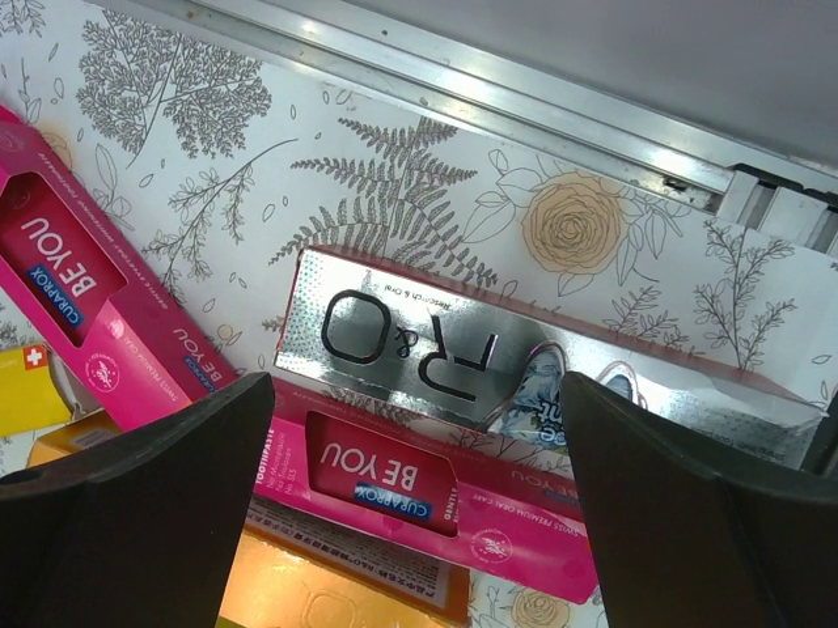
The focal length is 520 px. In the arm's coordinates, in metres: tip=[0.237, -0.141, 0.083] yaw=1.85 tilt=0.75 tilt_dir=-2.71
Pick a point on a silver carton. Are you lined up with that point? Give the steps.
Silver carton: at (432, 346)
Spot straight below the gripper: (429, 360)
Error right in the image ≈ 0.001 m
Error up in the image ≈ 0.005 m
Image right, in the arm's axes = (cos(yaw), sin(yaw)) = (cos(1.85), sin(1.85)) = (-0.276, 0.961)
Image up, in the arm's axes = (-sin(yaw), cos(yaw)) = (-0.961, -0.276)
Move = error right × image right + error up × image up = 0.001 × (-0.276, 0.961) + 0.005 × (-0.961, -0.276) = (-0.005, 0.000) m
Goal = tip + move = (0.237, -0.141) + (-0.005, 0.000) = (0.232, -0.141) m
Distance to move = √((-0.005)² + 0.000²) = 0.005 m
Lined up (within 0.02 m)? 0.005 < 0.02, so yes
